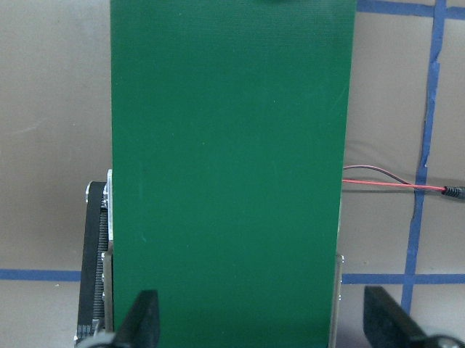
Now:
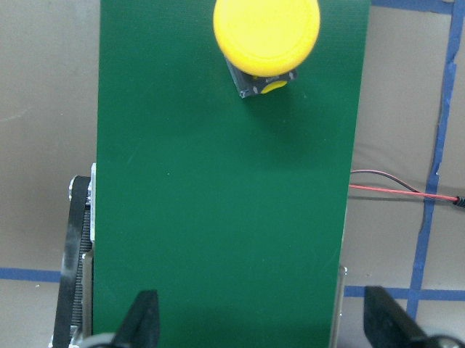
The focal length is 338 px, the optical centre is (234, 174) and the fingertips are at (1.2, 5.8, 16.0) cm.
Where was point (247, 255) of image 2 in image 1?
[251, 249]
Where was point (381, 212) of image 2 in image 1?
[375, 204]
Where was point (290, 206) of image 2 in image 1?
[289, 201]
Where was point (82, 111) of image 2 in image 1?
[93, 121]
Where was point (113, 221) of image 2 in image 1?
[129, 221]
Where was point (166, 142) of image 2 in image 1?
[176, 145]
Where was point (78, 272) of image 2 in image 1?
[97, 270]
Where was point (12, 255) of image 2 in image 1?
[32, 258]
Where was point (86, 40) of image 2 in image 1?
[94, 55]
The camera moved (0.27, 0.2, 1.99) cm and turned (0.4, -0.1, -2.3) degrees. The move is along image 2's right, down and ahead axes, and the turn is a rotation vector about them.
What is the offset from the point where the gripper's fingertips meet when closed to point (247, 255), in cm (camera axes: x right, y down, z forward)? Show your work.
Match in image 1: (251, 249)
Lens distortion: small
With the camera's turn undone = (251, 249) rotated by (-0.4, 0.1, 2.3) degrees = (249, 252)
Shift in y = 252 - 255 = -3 px, too small to triangulate
Depth ~ 20.5 cm
Right of the camera = (x - centre x) * depth / focal length = (247 - 234) * 20.5 / 338 = 0.8 cm
Down from the camera = (y - centre y) * depth / focal length = (255 - 174) * 20.5 / 338 = 4.9 cm
From the fingertips = (right, down, depth) - fingertips = (0.8, 4.9, 20.5) - (1.2, 5.8, 16.0) = (-0.4, -0.9, 4.5) cm
If I closed now, would that point be between the fingertips? no
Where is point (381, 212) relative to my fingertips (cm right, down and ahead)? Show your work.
Match in image 1: (375, 204)
Lens distortion: small
With the camera's turn undone = (375, 204) rotated by (-0.4, 0.1, 2.3) degrees = (374, 212)
Shift in x = 374 - 381 = -7 px, too small to triangulate
Depth ~ 28.1 cm
Right of the camera = (x - centre x) * depth / focal length = (381 - 234) * 28.1 / 338 = 12.2 cm
Down from the camera = (y - centre y) * depth / focal length = (212 - 174) * 28.1 / 338 = 3.2 cm
From the fingertips = (right, down, depth) - fingertips = (12.2, 3.2, 28.1) - (1.2, 5.8, 16.0) = (11.0, -2.6, 12.1) cm
If I closed now, would that point be between the fingertips? no
